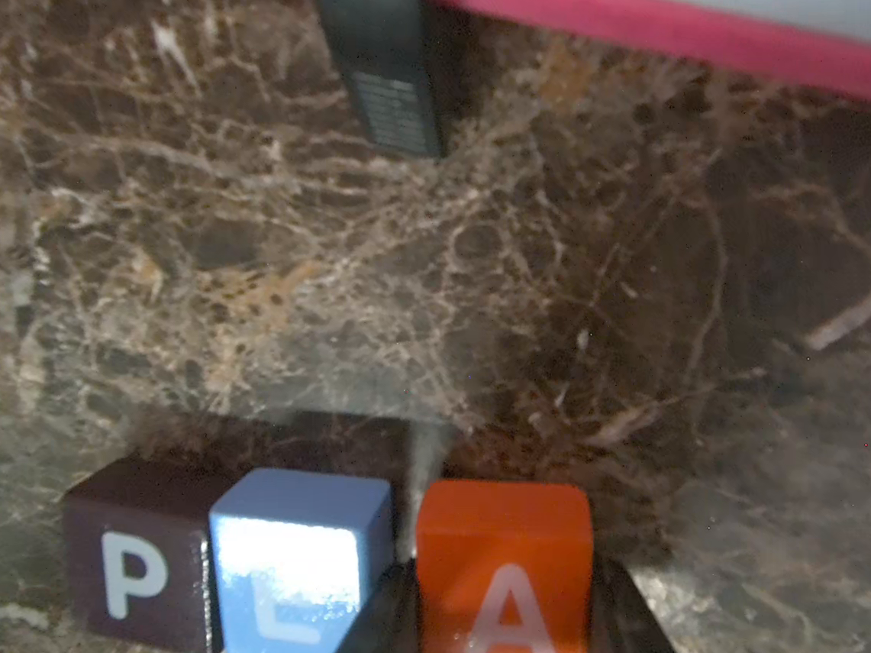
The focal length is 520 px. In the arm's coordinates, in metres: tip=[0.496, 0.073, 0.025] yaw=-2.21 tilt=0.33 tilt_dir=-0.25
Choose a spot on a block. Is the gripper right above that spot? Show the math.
Block: pixel (504, 582)
Going straight down, the gripper lands at: (499, 592)
Error right in the image ≈ 0.002 m
Error up in the image ≈ 0.009 m
Image right, in the arm's axes = (cos(yaw), sin(yaw)) = (cos(-2.21), sin(-2.21)) = (-0.597, -0.803)
Image up, in the arm's axes = (-sin(yaw), cos(yaw)) = (0.803, -0.597)
Move = error right × image right + error up × image up = 0.002 × (-0.597, -0.803) + 0.009 × (0.803, -0.597) = (0.006, -0.007) m
Goal = tip + move = (0.496, 0.073) + (0.006, -0.007) = (0.502, 0.066) m
Distance to move = √(0.006² + (-0.007)²) = 0.009 m
Lined up (within 0.02 m)? 0.009 < 0.02, so yes
